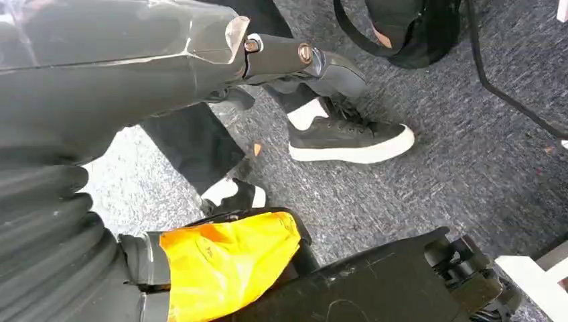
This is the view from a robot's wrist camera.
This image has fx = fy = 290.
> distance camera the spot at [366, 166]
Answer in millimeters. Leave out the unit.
723
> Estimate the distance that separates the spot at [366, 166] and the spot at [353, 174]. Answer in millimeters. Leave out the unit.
36
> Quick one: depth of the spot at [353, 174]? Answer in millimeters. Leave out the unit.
730
